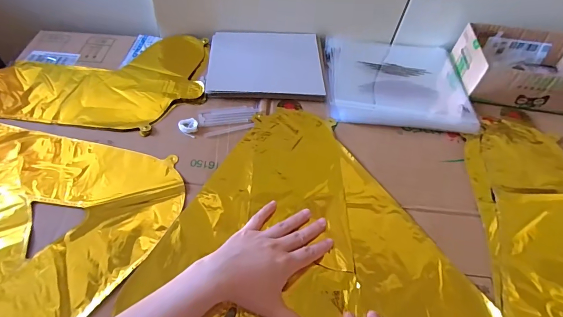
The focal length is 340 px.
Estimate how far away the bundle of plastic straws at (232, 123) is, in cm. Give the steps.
Edge pixels: (198, 121), (259, 112)
True size ≈ 9.6 cm
Apparent size = √((259 - 198)² + (121 - 112)²) = 62 px
Depth = focal length · true size / apparent size = 340 · 9.6 / 62 = 52.6 cm
